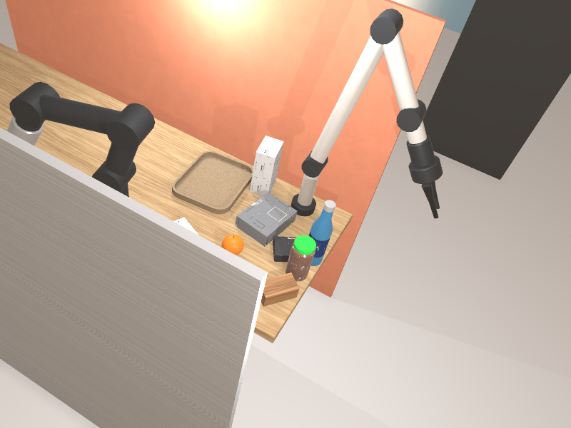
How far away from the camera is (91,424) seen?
68.39 inches

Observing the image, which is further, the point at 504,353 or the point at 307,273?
the point at 504,353

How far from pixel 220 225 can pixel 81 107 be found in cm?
51.5

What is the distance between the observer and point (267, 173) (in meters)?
1.48

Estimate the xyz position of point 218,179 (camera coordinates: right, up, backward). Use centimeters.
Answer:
(-22.7, 11.7, -157.1)

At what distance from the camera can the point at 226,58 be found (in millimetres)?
1774

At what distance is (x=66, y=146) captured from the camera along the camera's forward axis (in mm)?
1562

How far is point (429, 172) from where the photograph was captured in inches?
48.05

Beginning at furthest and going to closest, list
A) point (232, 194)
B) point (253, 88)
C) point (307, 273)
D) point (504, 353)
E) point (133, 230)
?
point (504, 353), point (253, 88), point (232, 194), point (307, 273), point (133, 230)

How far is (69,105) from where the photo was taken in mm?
1141

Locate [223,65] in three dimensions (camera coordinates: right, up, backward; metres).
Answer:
(-0.238, 0.574, -1.800)

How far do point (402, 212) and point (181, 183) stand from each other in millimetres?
1701

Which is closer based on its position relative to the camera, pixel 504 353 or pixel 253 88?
pixel 253 88

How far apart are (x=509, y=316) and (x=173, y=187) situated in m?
1.90

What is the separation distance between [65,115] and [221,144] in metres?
0.95

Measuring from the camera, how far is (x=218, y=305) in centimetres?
79.5

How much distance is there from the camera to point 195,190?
4.977 feet

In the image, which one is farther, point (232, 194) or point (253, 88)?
point (253, 88)

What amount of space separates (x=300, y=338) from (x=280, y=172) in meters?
0.76

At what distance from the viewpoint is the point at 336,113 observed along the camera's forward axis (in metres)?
1.25

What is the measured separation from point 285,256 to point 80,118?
0.65 m

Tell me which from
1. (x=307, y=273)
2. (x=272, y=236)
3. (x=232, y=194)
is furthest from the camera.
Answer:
(x=232, y=194)

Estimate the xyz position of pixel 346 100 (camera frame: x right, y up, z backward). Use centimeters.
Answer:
(15.8, 29.5, -120.9)
